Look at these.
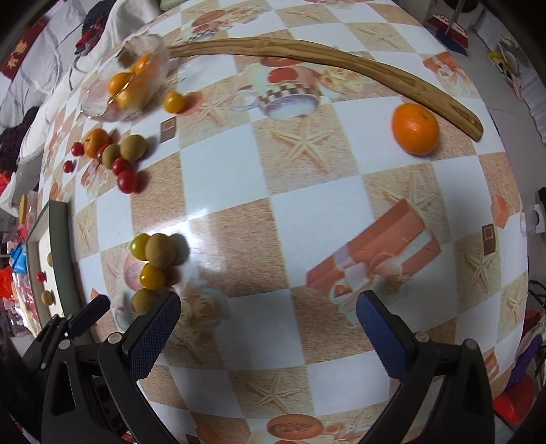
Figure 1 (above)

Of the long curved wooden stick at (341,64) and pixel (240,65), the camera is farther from pixel (240,65).
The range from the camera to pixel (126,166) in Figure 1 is 16.1 centimetres.
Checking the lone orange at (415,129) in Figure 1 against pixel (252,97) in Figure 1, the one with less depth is the lone orange at (415,129) in Figure 1.
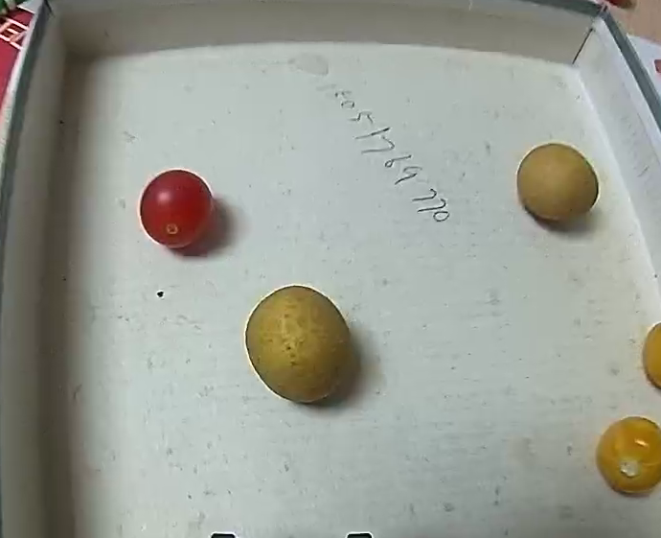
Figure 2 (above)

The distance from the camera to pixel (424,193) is 18.8 centimetres.
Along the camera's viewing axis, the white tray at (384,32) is 21.4 centimetres out.
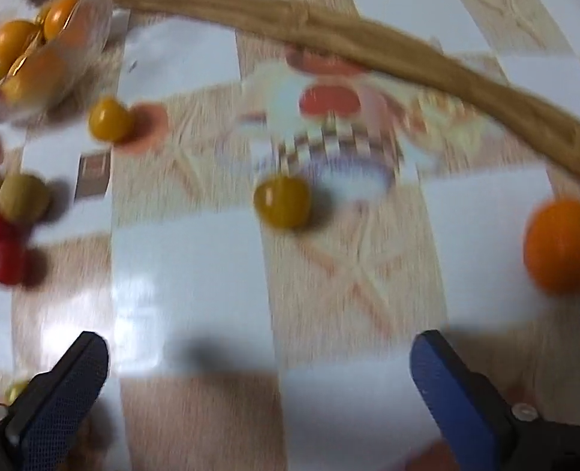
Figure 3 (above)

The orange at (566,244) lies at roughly 10.3 centimetres from the camera.
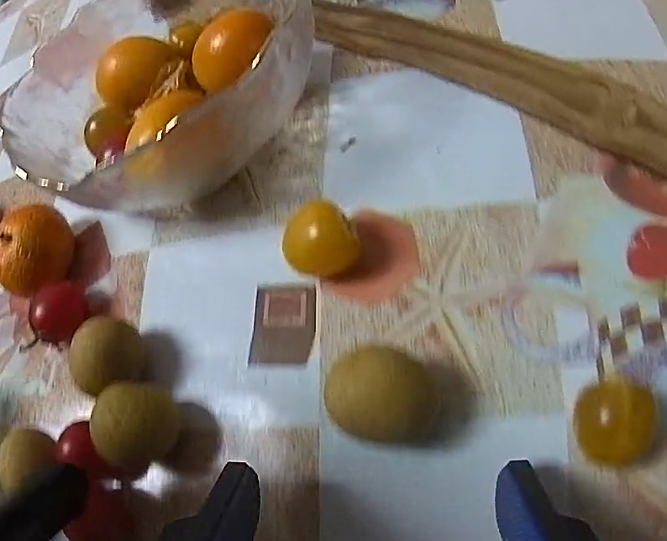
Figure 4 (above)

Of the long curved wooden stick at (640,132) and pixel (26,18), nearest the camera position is the long curved wooden stick at (640,132).
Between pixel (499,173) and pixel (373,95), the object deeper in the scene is pixel (373,95).
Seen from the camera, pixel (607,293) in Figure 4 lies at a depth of 12.8 centimetres.
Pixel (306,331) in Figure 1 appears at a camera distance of 13.5 centimetres.
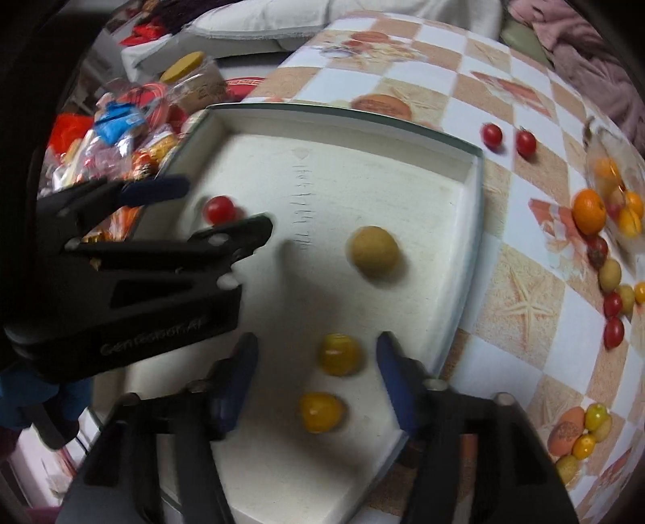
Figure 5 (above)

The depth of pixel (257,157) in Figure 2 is 18.6 centimetres.
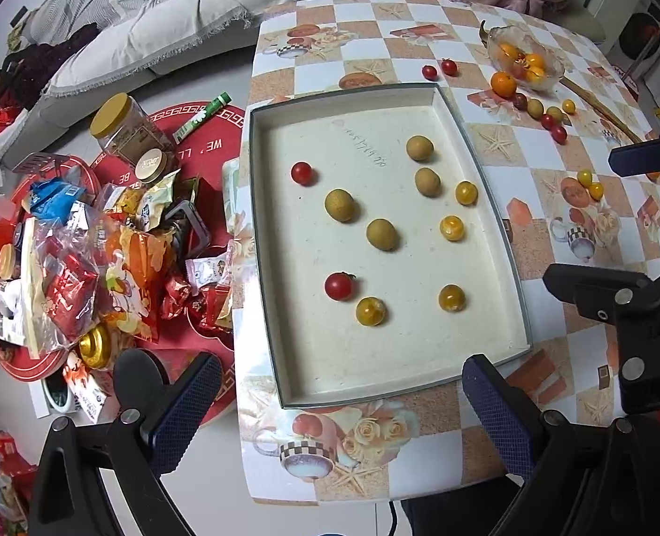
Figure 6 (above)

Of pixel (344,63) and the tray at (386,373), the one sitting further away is pixel (344,63).
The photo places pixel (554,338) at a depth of 21.9 centimetres.
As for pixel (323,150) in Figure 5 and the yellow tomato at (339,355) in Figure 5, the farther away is pixel (323,150) in Figure 5.
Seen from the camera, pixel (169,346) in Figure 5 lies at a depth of 6.2 centimetres.
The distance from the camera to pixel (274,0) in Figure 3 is 16.4 centimetres.
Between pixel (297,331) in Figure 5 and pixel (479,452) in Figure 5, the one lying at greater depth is pixel (297,331) in Figure 5.
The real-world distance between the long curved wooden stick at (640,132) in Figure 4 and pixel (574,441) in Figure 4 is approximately 9.6 centimetres.
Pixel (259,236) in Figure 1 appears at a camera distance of 14.5 centimetres.
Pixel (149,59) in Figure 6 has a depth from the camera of 80.6 centimetres.
